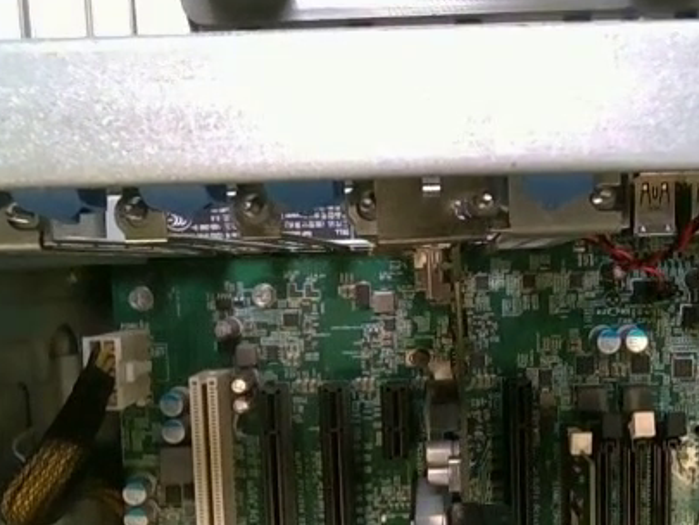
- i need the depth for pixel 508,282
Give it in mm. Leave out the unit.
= 225
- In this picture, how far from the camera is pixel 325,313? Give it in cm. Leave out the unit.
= 23.2
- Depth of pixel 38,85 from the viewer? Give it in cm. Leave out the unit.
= 8.1
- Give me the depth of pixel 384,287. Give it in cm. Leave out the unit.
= 22.9
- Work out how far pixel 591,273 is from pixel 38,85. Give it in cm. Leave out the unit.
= 18.3
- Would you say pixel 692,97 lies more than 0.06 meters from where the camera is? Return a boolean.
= True
